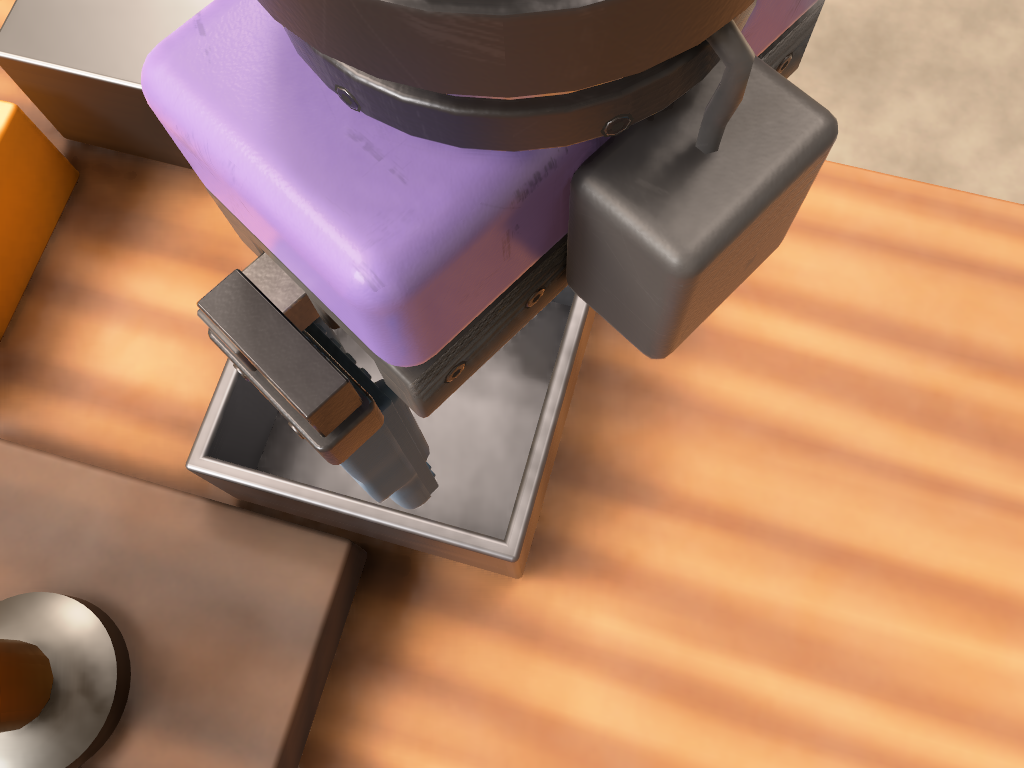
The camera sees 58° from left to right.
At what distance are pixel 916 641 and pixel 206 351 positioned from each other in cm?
27.8

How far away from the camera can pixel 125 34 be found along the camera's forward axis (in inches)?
13.09

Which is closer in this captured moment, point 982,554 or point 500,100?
point 500,100

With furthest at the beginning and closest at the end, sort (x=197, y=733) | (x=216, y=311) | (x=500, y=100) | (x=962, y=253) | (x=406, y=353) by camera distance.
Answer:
(x=962, y=253)
(x=197, y=733)
(x=216, y=311)
(x=406, y=353)
(x=500, y=100)

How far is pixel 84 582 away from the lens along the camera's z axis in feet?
0.98

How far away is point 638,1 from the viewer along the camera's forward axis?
8.3 cm

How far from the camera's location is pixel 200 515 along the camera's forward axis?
0.30 metres

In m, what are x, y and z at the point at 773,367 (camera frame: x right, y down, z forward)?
(0.098, -0.006, 0.345)

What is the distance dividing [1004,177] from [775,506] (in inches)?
45.81

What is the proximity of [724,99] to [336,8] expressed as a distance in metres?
0.05

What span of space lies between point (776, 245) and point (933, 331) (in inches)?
9.14

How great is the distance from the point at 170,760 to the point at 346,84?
24.6cm

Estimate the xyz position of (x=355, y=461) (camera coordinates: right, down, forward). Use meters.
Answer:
(-0.029, 0.014, 0.170)

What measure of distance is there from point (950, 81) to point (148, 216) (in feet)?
4.22

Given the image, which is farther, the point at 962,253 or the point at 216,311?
the point at 962,253

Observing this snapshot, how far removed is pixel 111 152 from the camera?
0.38 metres

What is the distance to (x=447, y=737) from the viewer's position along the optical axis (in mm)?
309

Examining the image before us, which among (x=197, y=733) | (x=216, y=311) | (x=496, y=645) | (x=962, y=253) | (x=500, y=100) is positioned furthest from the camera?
(x=962, y=253)

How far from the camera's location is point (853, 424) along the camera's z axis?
0.34 metres

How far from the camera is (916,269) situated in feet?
1.17

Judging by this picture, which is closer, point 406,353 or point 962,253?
point 406,353

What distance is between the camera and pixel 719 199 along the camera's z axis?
0.382 feet

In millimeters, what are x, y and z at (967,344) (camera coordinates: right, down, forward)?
(171, -15, 345)
